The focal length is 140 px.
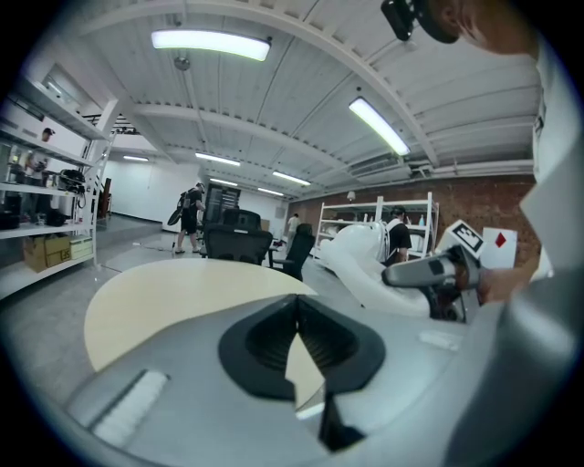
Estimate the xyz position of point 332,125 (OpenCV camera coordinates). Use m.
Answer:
(0.628, -1.719, 1.972)

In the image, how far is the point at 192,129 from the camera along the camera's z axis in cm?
228.1

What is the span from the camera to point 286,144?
98.14 inches

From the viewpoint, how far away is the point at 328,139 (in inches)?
93.59

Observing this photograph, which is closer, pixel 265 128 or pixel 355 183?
pixel 265 128

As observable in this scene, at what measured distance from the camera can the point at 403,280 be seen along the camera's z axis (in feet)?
0.413

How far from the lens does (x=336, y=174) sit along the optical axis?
373.9cm

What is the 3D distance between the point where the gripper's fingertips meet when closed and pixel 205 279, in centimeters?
70.1

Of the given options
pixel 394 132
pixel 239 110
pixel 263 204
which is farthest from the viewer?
pixel 263 204

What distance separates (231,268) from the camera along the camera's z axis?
82.2cm

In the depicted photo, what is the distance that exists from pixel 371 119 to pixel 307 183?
9.893 feet

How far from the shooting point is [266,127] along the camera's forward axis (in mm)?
2255

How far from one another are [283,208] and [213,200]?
3.080 m

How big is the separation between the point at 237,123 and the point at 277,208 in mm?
3878

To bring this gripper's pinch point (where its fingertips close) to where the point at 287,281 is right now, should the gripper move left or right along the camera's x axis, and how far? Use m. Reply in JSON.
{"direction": "left", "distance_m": 0.054}

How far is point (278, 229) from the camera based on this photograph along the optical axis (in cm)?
588.3

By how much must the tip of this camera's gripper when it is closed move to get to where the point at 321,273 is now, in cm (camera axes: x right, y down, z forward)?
(70.1, 120.1, 345.5)

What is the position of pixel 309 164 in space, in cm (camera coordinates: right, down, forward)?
(40.0, -173.9, 362.4)

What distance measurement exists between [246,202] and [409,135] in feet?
17.542

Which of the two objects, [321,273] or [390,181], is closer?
[390,181]

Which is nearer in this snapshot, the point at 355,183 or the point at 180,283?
the point at 180,283

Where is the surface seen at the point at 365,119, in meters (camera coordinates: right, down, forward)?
(0.809, -1.240, 1.247)

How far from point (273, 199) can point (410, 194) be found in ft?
15.368

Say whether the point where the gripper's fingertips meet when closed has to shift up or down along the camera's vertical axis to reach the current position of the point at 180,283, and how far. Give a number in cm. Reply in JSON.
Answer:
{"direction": "down", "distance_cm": 20.2}

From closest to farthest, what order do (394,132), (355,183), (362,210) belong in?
(394,132) < (362,210) < (355,183)

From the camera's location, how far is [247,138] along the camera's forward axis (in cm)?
267.6

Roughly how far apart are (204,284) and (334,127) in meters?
2.687
